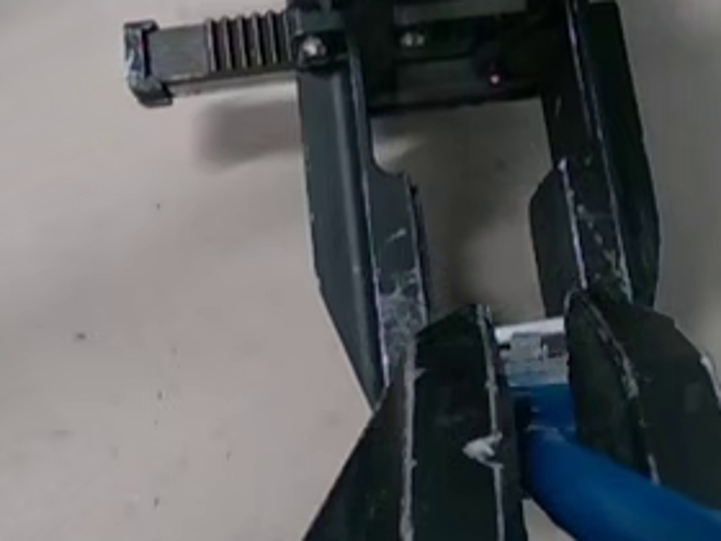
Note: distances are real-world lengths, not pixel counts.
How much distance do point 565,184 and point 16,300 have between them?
0.302ft

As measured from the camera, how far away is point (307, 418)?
0.526 ft

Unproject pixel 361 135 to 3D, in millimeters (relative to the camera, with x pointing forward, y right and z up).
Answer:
(140, 1, 19)

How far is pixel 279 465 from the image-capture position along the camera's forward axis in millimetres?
158

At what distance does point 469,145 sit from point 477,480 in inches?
4.56

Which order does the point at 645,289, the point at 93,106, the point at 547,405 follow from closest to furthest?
1. the point at 547,405
2. the point at 645,289
3. the point at 93,106

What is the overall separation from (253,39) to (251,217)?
0.03m

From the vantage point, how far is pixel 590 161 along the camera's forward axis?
139mm

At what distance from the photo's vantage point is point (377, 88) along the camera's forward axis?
0.532ft

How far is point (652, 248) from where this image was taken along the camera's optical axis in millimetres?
139

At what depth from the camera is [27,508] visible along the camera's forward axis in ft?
0.52

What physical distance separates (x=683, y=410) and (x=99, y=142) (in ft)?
0.44

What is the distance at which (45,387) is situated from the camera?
0.545 ft

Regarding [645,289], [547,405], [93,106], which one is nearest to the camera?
[547,405]

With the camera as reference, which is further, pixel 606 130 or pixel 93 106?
pixel 93 106

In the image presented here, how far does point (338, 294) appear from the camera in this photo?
0.449 feet

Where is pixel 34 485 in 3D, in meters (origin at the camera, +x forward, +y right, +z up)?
(0.160, -0.049, -0.032)

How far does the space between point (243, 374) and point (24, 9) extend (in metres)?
0.09

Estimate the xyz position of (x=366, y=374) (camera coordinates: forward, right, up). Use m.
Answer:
(0.132, 0.001, -0.013)

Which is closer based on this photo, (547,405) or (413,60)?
(547,405)

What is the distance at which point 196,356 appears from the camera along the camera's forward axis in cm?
16.6
